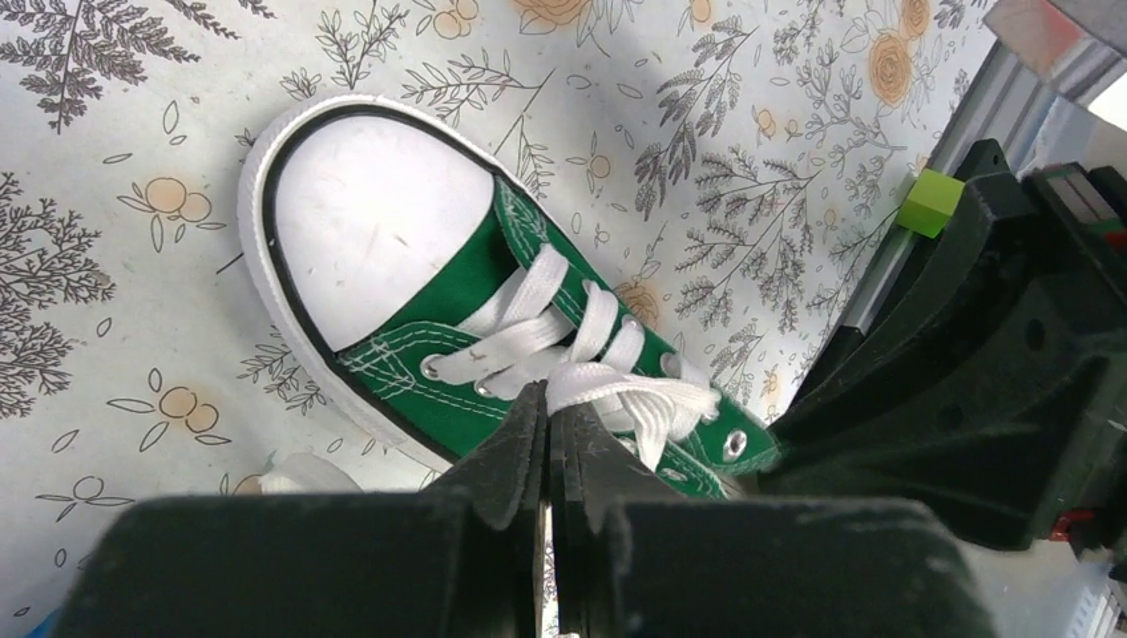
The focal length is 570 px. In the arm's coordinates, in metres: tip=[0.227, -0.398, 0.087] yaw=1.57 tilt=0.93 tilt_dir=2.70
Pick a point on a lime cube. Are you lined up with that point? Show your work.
Lime cube: at (929, 202)
Where the gripper would land if lowered vertically: (460, 364)
Offset right in the picture ≈ 0.275 m
Offset up in the picture ≈ 0.080 m
Picture right, in the arm's axes = (cos(yaw), sin(yaw)) = (cos(1.57), sin(1.57)) = (0.001, 1.000)
Picture up, in the arm's axes = (-sin(yaw), cos(yaw)) = (-1.000, 0.001)
Move = offset right × picture right + offset up × picture up = 0.275 × (0.001, 1.000) + 0.080 × (-1.000, 0.001) = (-0.080, 0.275) m
Goal = tip + move = (0.227, -0.398) + (-0.080, 0.275) = (0.147, -0.123) m
Distance to move = √((-0.080)² + 0.275²) = 0.286 m
Lined up (within 0.02 m)? 0.286 ≥ 0.02, so no
